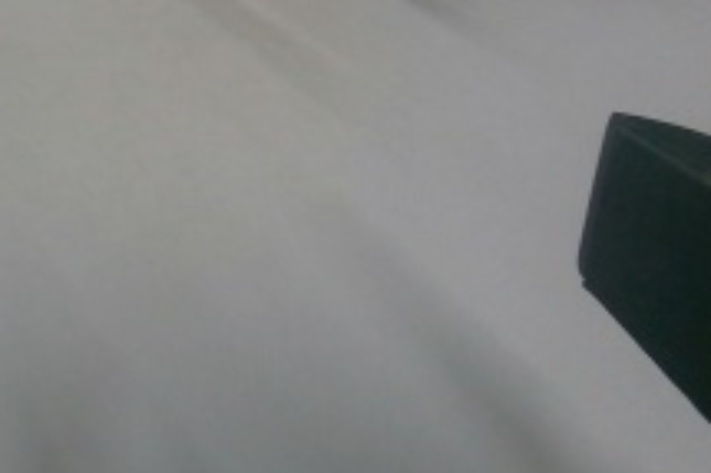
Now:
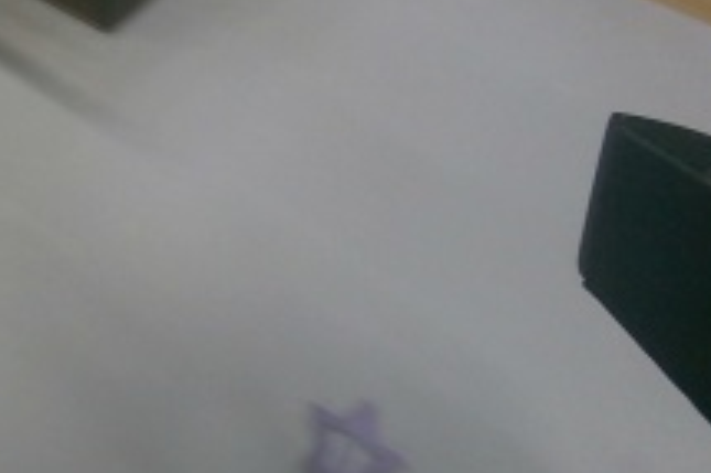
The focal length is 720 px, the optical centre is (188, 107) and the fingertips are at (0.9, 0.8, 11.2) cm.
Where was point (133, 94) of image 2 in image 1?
[481, 4]
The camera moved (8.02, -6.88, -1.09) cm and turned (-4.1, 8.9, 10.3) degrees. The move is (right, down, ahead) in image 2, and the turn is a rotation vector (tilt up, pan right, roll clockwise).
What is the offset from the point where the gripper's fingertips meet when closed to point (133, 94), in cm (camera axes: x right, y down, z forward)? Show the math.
Same point in image 1: (481, 4)
Lens distortion: small
Corrected for the turn = (481, 4) rotated by (4.1, -8.9, -10.3) degrees = (335, -83)
Parallax in x = 335 - 133 = 202 px
Pixels from centre = 335 - 188 = 147 px
Depth = (focal length · move right - pixels from centre · move ahead) / parallax = (720 · 8.02 - 147 · (-1.09)) / 202 = (5774.4 - (-160.23)) / 202 = 5934.63 / 202 = 29.4 cm
Right of the camera = (x - centre x) · depth / focal length = (133 - 188) · 29.4 / 720 = -2.2 cm
Down from the camera = (y - centre y) · depth / focal length = (94 - 107) · 29.4 / 720 = -0.5 cm
From the fingertips = (right, down, depth) - fingertips = (-2.2, -0.5, 29.4) - (0.9, 0.8, 11.2) = (-3.1, -1.3, 18.2) cm
Would the fingertips close on that exact spot? no
